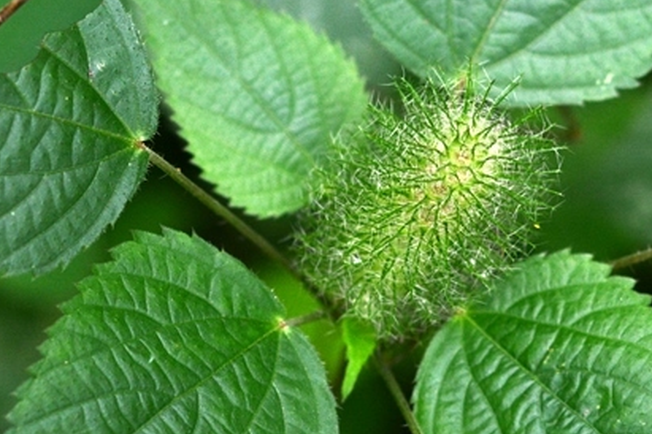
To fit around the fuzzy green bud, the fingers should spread 3.0 centimeters.
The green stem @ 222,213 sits 26.7 centimeters from the camera.
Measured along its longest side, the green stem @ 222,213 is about 3.3 centimeters.
